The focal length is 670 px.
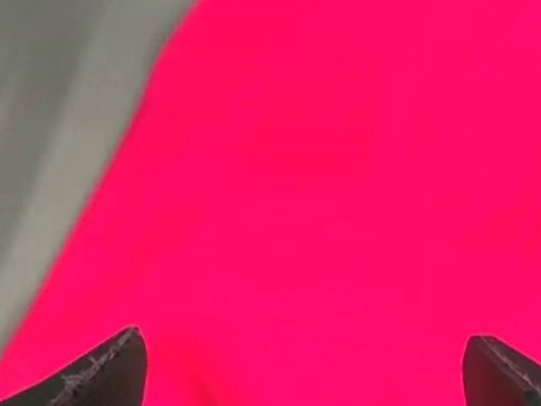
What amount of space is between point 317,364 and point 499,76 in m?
0.147

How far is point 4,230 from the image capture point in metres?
0.265

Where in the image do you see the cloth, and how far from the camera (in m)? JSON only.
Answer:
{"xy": [358, 245], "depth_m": 0.288}

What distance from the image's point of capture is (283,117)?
0.274 m

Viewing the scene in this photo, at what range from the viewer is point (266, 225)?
0.280 meters

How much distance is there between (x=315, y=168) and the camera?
0.279m

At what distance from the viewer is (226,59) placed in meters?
0.267

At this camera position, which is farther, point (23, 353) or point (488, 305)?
point (488, 305)

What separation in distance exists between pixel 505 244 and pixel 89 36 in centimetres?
19.4

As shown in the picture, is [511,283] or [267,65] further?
[511,283]

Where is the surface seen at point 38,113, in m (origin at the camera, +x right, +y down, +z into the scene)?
(-0.086, -0.032, 0.261)

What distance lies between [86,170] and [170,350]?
80 millimetres

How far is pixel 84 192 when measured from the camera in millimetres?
268

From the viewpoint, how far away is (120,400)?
0.424 feet

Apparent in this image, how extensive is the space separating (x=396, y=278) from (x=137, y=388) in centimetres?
17.1

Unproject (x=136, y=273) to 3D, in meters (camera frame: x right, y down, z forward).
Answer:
(-0.054, 0.029, 0.274)

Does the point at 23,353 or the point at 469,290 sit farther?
the point at 469,290

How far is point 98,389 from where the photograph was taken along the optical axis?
0.381ft
